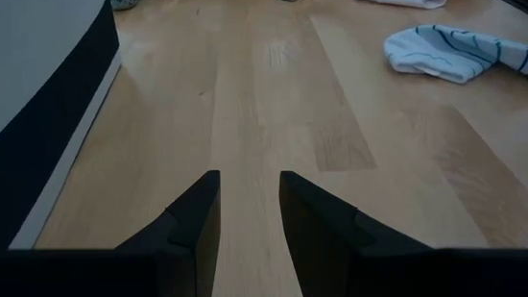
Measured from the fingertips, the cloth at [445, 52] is 305 mm away.
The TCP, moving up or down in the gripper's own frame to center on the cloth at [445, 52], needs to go 26 mm up.
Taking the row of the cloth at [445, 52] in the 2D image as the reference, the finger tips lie below it.
